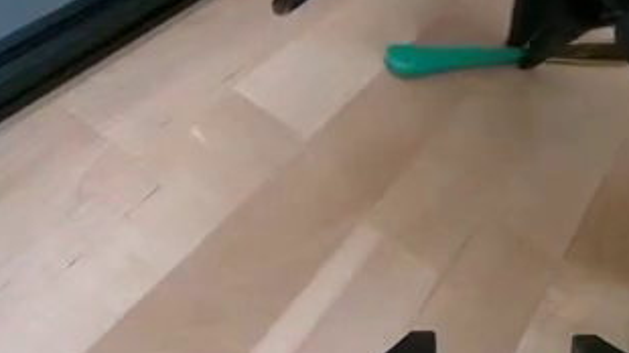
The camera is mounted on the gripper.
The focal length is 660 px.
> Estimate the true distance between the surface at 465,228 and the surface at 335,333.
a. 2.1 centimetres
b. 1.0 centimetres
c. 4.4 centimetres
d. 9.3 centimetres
d
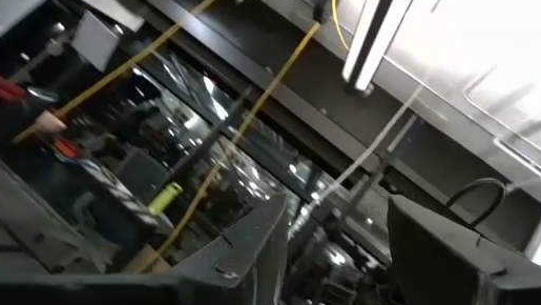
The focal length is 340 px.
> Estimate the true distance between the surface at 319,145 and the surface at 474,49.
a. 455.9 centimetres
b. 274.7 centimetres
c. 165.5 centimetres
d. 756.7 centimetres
c
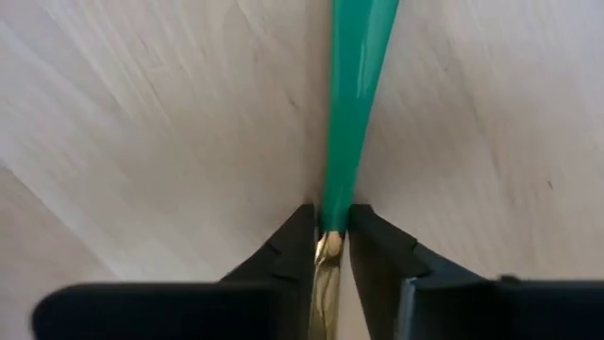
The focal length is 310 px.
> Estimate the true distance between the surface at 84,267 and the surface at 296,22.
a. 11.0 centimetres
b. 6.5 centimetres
a
